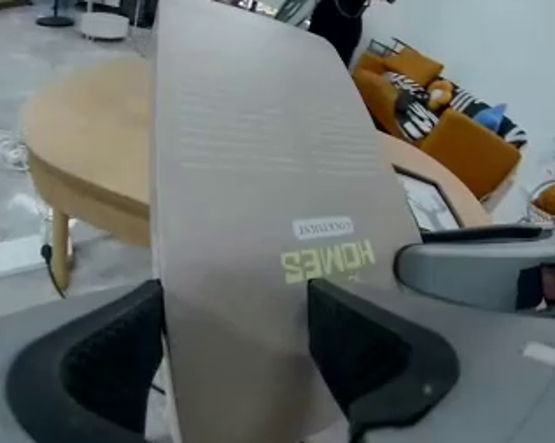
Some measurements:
Camera-to-book located at (252, 182) range?
[A] 10.4cm
[B] 17.3cm
[C] 28.7cm
A
What's the distance from my viewpoint to pixel (56, 284)?
[A] 48.6cm
[B] 103.8cm
[C] 221.7cm
[D] 473.5cm
A
Would pixel (102, 221) be farther from the viewpoint than pixel (288, 226)?
[A] Yes
[B] No
A
